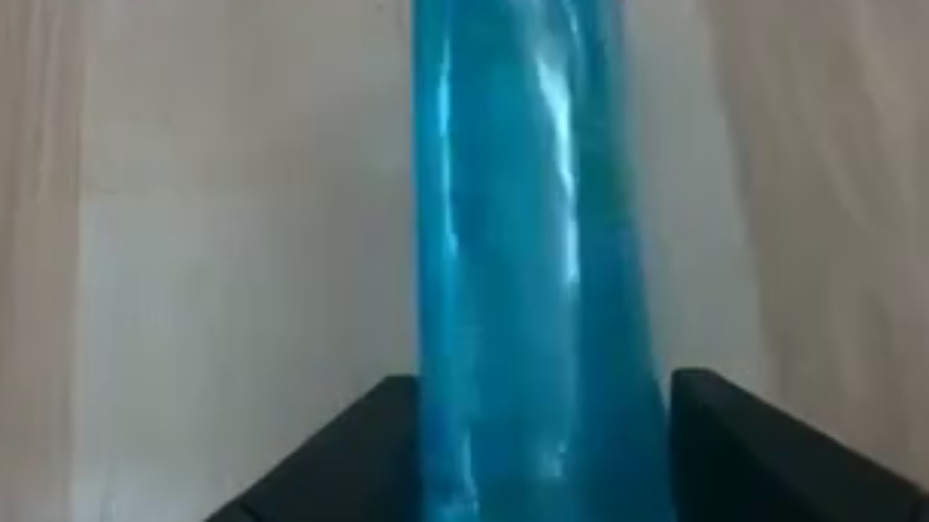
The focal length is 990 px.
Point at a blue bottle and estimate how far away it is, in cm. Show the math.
Pixel: (523, 253)
Opposite edges: (421, 364), (651, 349)
Span in pixels = √((651 - 421)² + (364 - 349)²) = 230 px
Actual span ≈ 2.3 cm
Depth = focal length × actual span / span in pixels = 990 × 2.3 / 230 = 9.9 cm
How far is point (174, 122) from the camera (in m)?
0.115
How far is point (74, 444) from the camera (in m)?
0.105
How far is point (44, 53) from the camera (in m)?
0.116
